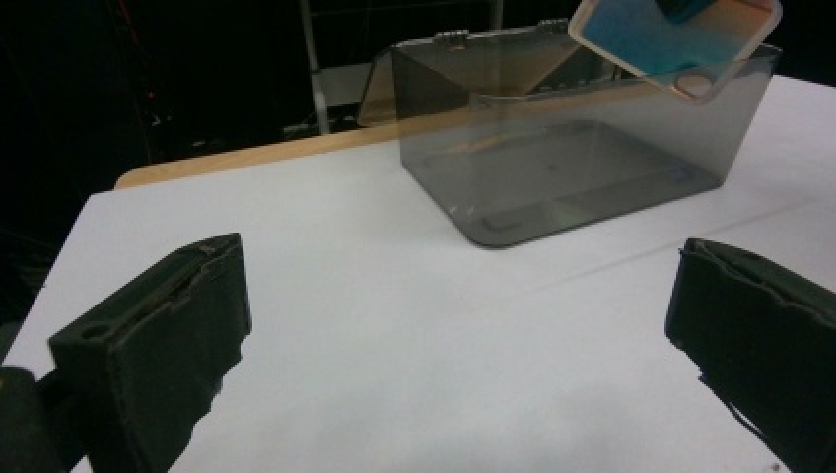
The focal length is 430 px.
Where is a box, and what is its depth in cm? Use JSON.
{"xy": [549, 144], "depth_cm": 24.2}
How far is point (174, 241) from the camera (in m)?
0.297
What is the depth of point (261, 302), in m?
0.243
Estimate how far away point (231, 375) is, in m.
0.202
